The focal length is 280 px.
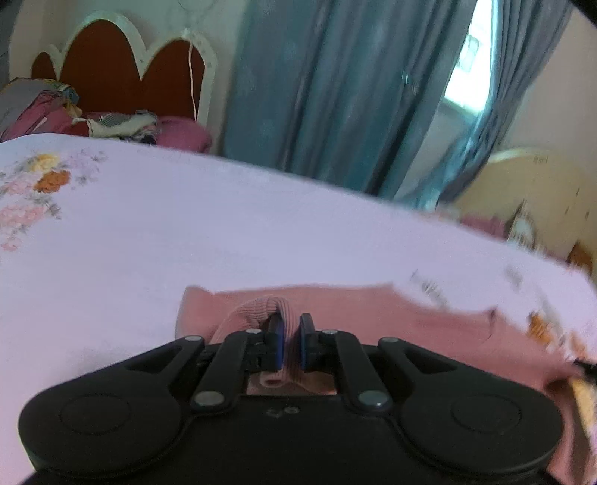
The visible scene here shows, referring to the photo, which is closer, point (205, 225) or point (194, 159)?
point (205, 225)

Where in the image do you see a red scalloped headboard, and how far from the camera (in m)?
(123, 75), 0.975 m

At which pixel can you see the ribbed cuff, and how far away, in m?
[258,310], 0.155 m

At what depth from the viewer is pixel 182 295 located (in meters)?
0.21

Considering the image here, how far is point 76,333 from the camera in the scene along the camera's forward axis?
6.12 inches

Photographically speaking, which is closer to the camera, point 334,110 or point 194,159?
point 194,159

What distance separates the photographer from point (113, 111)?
1082mm

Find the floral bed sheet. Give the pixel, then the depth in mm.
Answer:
(224, 231), 286 mm

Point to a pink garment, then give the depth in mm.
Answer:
(373, 313), 247 mm

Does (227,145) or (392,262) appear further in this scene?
(227,145)

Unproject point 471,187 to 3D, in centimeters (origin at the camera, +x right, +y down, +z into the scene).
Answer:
(91.6, -32.8, 117.0)

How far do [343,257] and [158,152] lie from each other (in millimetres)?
323

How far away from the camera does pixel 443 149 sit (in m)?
1.15

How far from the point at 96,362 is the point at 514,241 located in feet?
5.31

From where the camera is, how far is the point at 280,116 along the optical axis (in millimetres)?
1067

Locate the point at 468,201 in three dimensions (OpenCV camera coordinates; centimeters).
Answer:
(92.8, -26.3, 122.1)

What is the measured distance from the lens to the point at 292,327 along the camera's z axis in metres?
0.15

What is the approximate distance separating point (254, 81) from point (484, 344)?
3.802 feet

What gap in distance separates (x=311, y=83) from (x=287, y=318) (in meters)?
1.10

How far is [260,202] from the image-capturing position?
34.4 cm

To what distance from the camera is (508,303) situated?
12.62 inches
